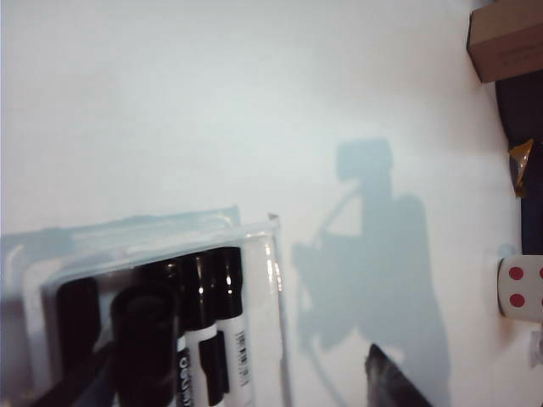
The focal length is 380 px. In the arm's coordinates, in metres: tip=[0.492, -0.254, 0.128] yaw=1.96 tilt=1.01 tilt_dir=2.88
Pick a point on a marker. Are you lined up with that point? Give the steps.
Marker: pixel (236, 381)
Going straight down, the gripper lands at: (159, 342)
Error right in the picture ≈ 0.053 m
Error up in the picture ≈ -0.022 m
Picture right, in the arm's axes = (cos(yaw), sin(yaw)) = (cos(1.96), sin(1.96)) = (-0.379, 0.925)
Picture up, in the arm's axes = (-sin(yaw), cos(yaw)) = (-0.925, -0.379)
Move = error right × picture right + error up × picture up = 0.053 × (-0.379, 0.925) + (-0.022) × (-0.925, -0.379) = (0.000, 0.057) m
Target = tip + move = (0.492, -0.254) + (0.000, 0.057) = (0.492, -0.197) m
Length of the move = √(0.000² + 0.057²) = 0.057 m
Lined up (within 0.02 m)? 0.057 ≥ 0.02, so no
